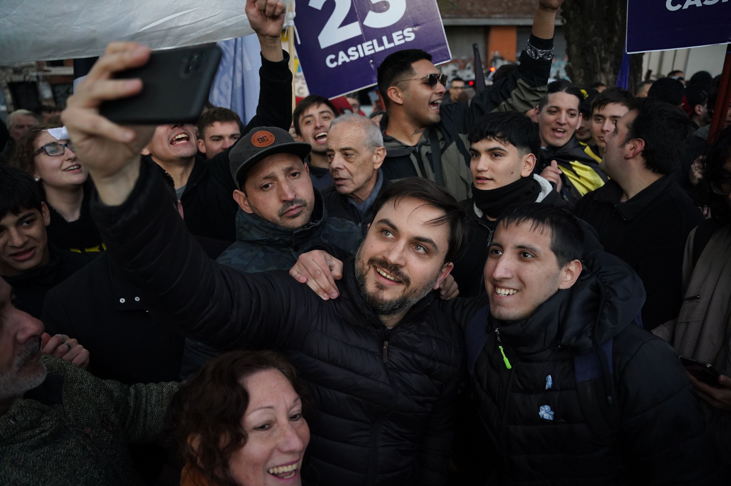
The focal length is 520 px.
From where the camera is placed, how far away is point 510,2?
82.8 feet

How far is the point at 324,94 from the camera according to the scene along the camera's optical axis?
4.65 m

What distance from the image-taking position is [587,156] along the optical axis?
4.59 metres

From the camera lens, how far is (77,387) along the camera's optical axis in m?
1.95

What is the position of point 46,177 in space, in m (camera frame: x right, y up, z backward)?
(-2.10, 0.43, -3.40)

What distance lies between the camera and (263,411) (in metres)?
1.76

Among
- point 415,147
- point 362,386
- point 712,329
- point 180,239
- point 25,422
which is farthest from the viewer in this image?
point 415,147

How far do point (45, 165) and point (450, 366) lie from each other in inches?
115

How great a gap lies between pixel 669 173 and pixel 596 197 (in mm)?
423

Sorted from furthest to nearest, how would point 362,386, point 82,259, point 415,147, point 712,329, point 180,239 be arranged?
point 415,147
point 82,259
point 712,329
point 362,386
point 180,239

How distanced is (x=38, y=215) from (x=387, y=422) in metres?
2.12

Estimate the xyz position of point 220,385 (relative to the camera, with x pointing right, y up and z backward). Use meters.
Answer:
(-0.49, -0.48, -1.75)

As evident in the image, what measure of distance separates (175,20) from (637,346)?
9.11ft

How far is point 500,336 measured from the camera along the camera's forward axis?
214 cm

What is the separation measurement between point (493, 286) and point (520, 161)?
132 centimetres

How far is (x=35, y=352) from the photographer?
171 centimetres

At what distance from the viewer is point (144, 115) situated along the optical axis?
979mm

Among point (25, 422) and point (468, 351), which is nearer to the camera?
point (25, 422)

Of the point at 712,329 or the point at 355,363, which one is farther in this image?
the point at 712,329

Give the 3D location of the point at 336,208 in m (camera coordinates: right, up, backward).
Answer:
(-0.20, 0.24, -3.58)

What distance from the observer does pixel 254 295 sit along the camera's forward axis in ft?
5.66

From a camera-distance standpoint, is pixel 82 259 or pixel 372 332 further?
pixel 82 259

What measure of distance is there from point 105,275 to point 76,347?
0.36 meters
